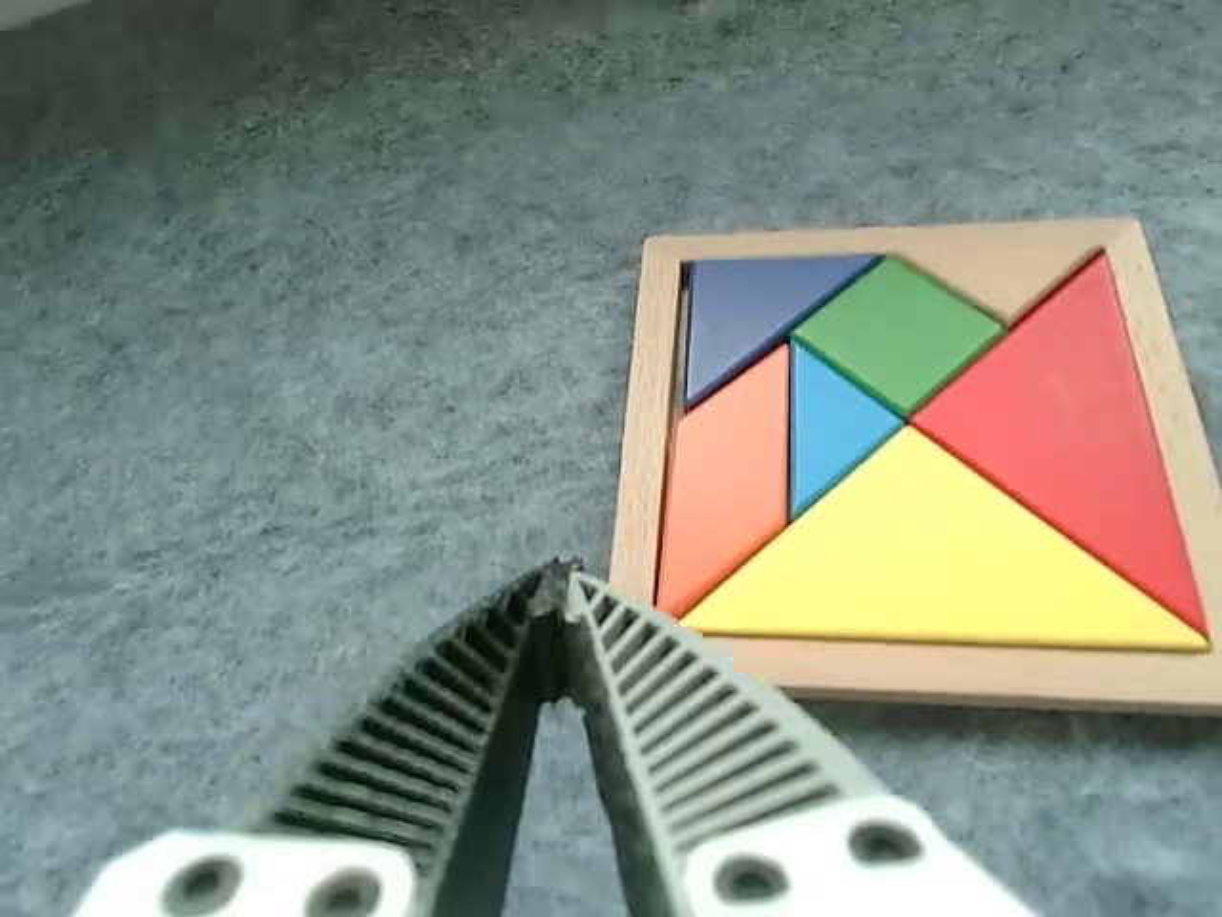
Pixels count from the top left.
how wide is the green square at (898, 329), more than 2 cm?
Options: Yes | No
Yes
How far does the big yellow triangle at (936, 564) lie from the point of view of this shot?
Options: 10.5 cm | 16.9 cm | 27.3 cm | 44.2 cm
16.9 cm
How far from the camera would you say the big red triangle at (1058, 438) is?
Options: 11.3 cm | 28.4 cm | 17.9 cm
17.9 cm
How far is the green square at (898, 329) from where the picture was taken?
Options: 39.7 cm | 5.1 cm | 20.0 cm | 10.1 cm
20.0 cm
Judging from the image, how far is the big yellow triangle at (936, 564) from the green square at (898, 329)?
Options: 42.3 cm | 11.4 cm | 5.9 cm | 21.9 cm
5.9 cm
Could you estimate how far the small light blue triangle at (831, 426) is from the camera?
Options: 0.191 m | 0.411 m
0.191 m
